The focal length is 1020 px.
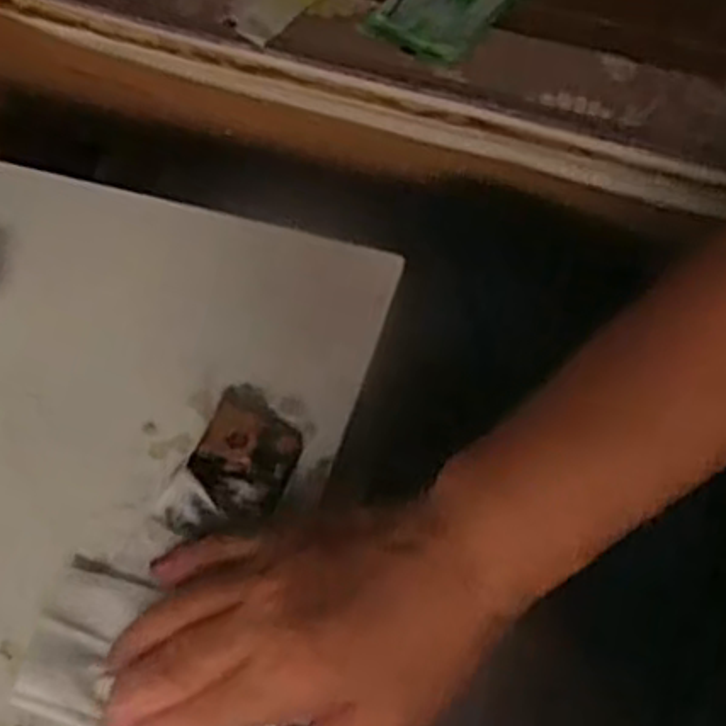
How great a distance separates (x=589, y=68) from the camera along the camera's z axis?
585mm

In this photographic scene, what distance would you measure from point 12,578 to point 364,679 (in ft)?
0.584

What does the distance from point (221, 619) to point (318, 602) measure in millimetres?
45

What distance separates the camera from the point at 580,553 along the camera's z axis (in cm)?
37.0

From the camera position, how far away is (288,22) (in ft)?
2.006

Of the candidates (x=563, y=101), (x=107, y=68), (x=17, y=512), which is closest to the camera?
(x=17, y=512)

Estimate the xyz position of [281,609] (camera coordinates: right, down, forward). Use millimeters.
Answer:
(-29, 86, 372)

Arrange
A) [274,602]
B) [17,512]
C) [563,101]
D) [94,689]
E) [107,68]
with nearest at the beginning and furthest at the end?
1. [274,602]
2. [94,689]
3. [17,512]
4. [563,101]
5. [107,68]

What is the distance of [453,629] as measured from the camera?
37.1cm

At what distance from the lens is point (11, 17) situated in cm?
67.6

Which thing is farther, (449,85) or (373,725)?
(449,85)

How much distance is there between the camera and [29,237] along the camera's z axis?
0.545 m

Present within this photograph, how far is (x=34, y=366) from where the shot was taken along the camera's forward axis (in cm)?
51.3

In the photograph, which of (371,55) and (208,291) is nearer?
(208,291)

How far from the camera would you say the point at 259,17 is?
0.612m

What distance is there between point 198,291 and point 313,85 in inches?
7.03

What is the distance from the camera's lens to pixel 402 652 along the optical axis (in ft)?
1.208

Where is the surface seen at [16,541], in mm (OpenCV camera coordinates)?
(-157, 80, 464)

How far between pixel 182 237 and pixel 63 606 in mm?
201

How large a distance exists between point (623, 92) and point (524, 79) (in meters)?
0.056

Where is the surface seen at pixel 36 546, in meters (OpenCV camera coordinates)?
(-0.147, 0.081, 0.461)

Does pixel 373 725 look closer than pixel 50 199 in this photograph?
Yes

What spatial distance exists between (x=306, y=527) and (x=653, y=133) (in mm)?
307
